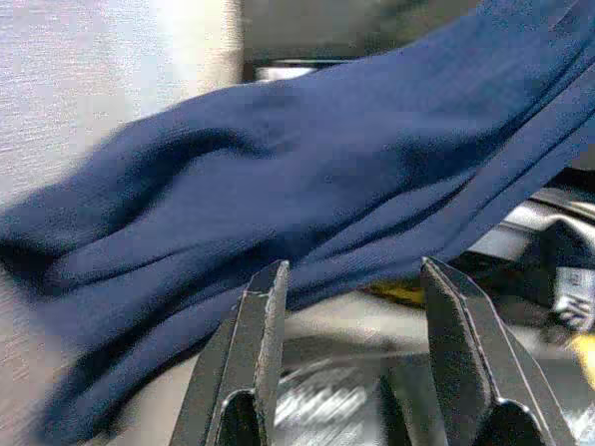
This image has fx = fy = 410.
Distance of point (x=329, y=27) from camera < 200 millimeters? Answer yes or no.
No

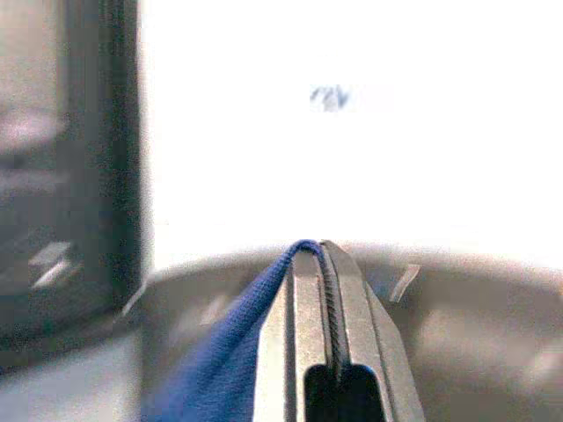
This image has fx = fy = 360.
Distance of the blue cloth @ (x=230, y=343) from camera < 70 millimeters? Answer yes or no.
No

